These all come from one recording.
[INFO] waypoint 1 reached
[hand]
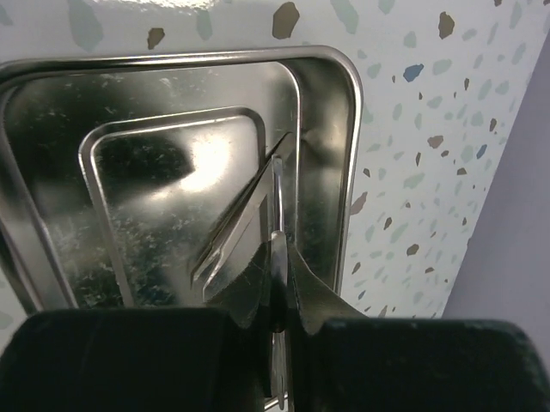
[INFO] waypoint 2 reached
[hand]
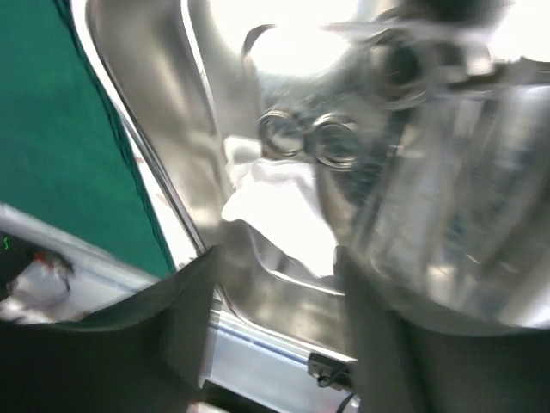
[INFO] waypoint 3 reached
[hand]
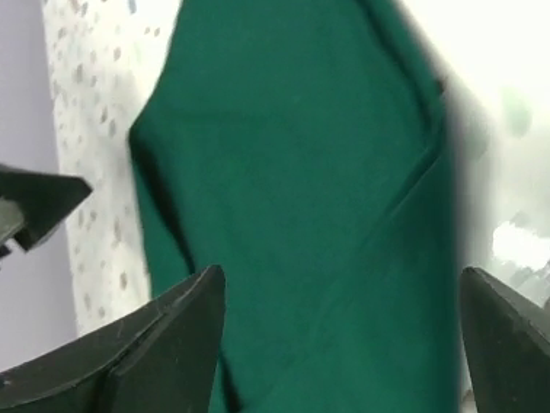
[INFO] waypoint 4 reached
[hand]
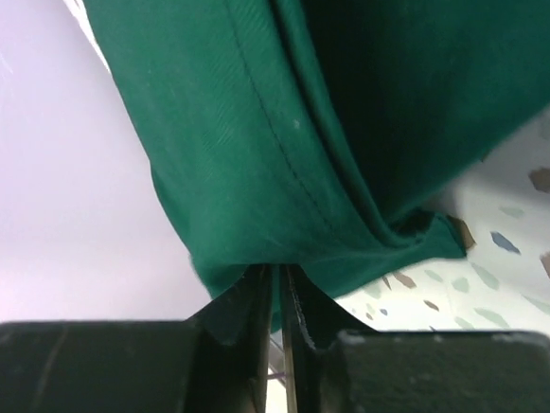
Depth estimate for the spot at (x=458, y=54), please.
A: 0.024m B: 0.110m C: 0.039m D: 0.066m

B

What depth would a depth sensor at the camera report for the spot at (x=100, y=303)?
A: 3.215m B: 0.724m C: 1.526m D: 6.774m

B

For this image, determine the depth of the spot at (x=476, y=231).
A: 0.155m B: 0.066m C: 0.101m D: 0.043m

A

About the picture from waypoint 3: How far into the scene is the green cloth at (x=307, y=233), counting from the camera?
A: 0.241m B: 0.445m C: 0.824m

A

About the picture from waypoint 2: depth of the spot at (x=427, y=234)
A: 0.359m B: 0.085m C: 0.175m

C

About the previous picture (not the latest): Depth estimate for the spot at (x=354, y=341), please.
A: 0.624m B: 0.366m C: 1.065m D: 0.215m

D

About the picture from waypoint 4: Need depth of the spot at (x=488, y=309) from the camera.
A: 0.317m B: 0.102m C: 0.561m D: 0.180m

D

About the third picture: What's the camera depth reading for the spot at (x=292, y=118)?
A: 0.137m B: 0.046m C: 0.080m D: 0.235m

D

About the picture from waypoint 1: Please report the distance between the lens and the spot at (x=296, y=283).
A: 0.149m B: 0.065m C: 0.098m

C

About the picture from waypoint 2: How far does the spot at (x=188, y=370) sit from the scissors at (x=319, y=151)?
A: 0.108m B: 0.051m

A

